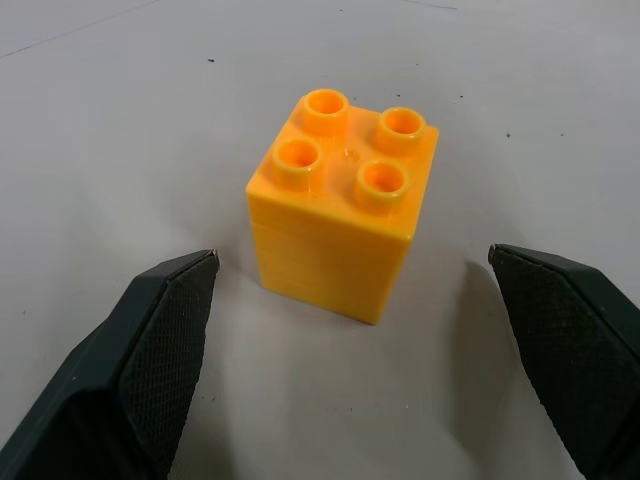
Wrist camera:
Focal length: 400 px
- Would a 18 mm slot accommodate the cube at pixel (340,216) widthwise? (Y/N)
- N
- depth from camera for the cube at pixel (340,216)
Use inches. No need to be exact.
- about 3 in
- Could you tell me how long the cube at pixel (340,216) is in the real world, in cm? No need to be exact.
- about 5 cm
